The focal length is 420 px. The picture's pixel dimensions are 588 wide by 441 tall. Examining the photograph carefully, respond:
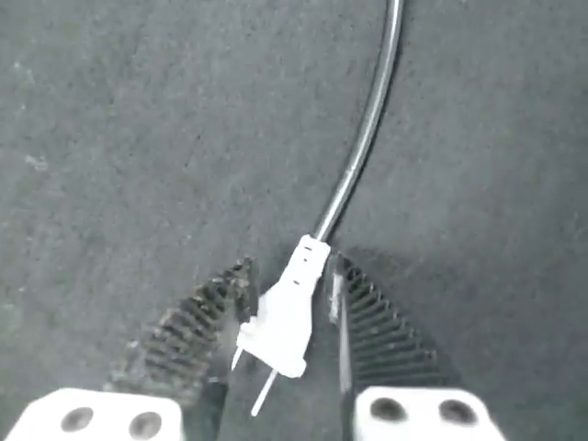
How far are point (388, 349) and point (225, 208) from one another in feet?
0.21

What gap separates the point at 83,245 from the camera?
13.4 centimetres

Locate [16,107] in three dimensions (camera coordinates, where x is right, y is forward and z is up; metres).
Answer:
(-0.087, 0.133, 0.034)

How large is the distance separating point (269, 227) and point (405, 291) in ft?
0.15

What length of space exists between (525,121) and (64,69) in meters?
0.14

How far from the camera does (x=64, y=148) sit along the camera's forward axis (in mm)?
133

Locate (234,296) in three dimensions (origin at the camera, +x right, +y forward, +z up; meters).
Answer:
(-0.014, 0.108, -0.021)

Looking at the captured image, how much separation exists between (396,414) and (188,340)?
4.5 centimetres

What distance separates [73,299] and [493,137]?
141 mm

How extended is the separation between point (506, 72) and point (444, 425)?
0.10 m

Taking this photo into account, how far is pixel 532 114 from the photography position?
0.413 ft

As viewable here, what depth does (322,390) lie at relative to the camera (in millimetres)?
132

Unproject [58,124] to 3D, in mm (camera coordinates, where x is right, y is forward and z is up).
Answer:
(-73, 133, 29)

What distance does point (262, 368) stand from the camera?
13.3 centimetres

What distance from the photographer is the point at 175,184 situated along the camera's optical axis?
132mm

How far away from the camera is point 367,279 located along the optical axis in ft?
0.38

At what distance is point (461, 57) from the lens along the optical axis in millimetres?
126

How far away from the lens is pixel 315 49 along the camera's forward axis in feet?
0.42
